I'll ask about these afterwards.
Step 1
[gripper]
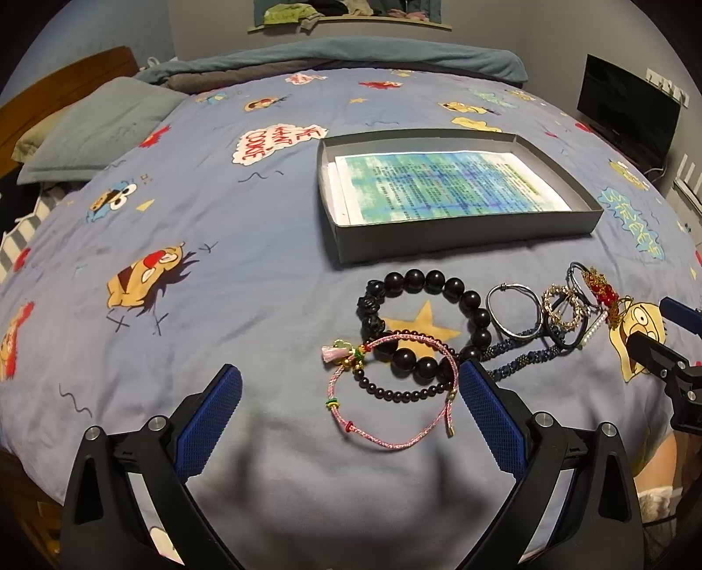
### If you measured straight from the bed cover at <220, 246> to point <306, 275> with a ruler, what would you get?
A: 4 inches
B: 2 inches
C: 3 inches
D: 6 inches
A

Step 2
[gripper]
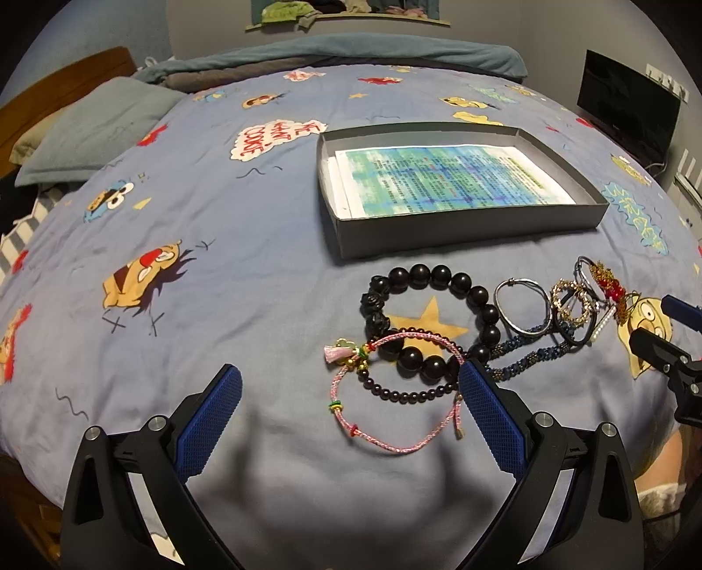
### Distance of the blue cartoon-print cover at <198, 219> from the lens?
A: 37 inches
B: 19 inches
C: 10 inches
C

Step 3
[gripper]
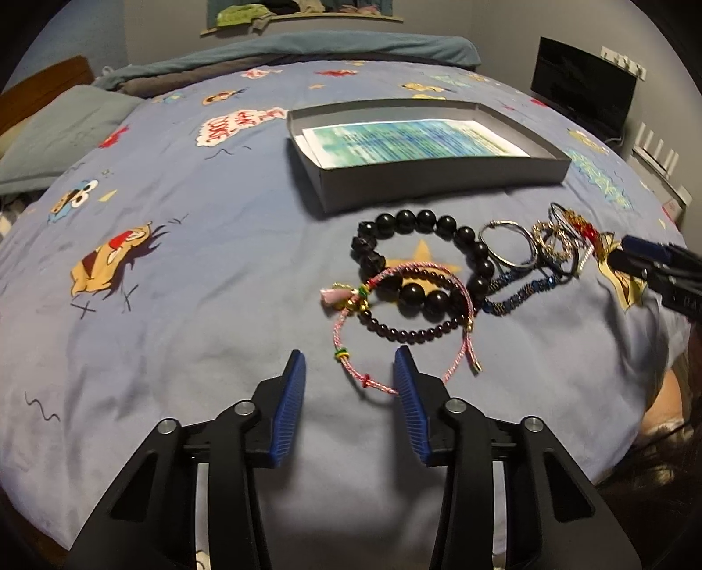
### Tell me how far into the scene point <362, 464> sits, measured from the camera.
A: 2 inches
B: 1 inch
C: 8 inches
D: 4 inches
D

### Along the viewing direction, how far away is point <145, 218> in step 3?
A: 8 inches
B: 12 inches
A

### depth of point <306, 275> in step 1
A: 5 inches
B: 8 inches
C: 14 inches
B

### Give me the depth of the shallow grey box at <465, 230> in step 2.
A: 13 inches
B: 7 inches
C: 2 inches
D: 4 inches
B

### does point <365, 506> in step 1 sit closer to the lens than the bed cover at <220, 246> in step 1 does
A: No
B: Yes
B

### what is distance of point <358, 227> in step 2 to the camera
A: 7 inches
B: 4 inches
A

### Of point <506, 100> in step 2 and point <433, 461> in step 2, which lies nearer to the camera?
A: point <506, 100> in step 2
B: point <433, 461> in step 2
B

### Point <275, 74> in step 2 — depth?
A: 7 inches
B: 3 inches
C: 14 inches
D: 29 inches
D

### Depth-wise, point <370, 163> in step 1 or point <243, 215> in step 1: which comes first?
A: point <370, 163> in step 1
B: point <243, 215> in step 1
B

